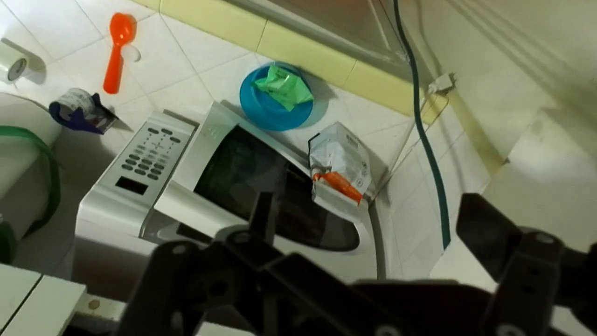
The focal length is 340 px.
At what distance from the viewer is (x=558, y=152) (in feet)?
0.862

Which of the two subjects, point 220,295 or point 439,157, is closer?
point 220,295

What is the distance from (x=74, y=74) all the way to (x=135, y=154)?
216 millimetres

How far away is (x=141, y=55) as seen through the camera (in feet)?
1.858

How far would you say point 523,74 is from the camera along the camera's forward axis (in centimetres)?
45.5

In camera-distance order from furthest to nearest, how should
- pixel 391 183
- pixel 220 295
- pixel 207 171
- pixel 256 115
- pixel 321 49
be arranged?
pixel 391 183 > pixel 256 115 > pixel 321 49 > pixel 207 171 > pixel 220 295

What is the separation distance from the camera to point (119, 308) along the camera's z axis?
40.8 cm

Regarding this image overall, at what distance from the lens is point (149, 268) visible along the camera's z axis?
0.326 ft

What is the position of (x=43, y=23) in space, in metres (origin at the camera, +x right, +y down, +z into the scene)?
(-0.409, -0.231, 0.543)

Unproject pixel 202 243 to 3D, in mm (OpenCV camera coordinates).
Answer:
(-144, 108, 499)

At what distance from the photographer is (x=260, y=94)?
0.584 metres

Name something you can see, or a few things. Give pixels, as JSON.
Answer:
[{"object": "cable", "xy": [419, 122]}]

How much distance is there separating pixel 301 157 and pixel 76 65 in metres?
0.418

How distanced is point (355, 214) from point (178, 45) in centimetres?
39.5

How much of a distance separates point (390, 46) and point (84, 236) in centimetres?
64.4

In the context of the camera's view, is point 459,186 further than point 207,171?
Yes

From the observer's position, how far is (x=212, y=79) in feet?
1.923

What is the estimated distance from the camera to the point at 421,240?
0.546 meters
